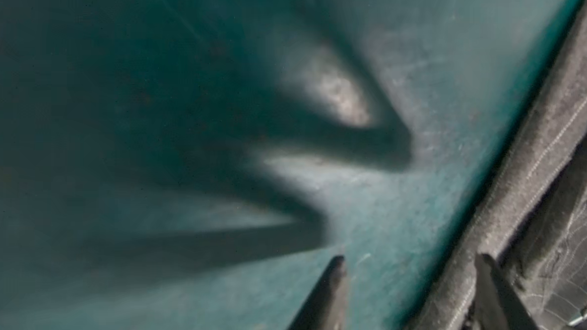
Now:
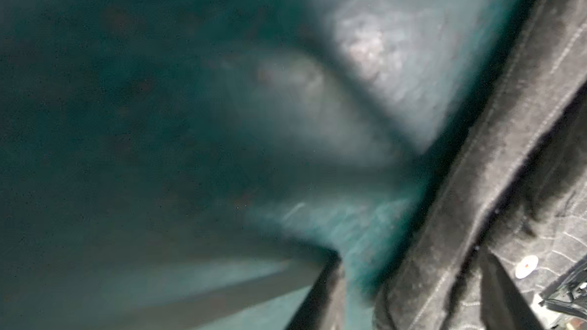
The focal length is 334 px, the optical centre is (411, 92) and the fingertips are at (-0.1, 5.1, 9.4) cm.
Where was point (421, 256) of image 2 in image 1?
[440, 299]
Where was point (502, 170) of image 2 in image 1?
[499, 238]
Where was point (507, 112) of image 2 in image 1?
[500, 200]
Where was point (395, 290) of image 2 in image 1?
[418, 326]
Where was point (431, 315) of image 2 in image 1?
out of view
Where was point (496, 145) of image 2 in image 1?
[493, 221]
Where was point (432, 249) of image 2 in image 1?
[448, 294]
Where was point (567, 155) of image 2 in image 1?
[545, 229]
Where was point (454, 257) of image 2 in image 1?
[464, 301]
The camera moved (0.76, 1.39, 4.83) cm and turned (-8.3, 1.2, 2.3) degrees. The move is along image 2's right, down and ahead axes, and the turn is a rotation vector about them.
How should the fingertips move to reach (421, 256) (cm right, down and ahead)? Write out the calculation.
In image 1: (440, 299)
Lens distortion: small, but non-square pixels can throw off triangulation
Estimated depth ≈ 9.5 cm
Right of the camera ≈ 0.3 cm
Down from the camera ≈ 4.4 cm
Offset = (right, down, depth) - fingertips = (0.3, 4.4, 9.5) - (-0.1, 5.1, 9.4) = (0.4, -0.7, 0.1) cm
Would closing now pinch that exact spot? yes
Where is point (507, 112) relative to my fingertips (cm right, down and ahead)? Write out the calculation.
In image 1: (500, 200)
Lens distortion: small, but non-square pixels can throw off triangulation
Estimated depth ≈ 7.7 cm
Right of the camera = (x - centre x) * depth / focal length = (507 - 411) * 7.7 / 334 = 2.2 cm
Down from the camera = (y - centre y) * depth / focal length = (112 - 92) * 7.7 / 334 = 0.5 cm
Offset = (right, down, depth) - fingertips = (2.2, 0.5, 7.7) - (-0.1, 5.1, 9.4) = (2.3, -4.6, -1.7) cm
Would closing now pinch that exact spot? no
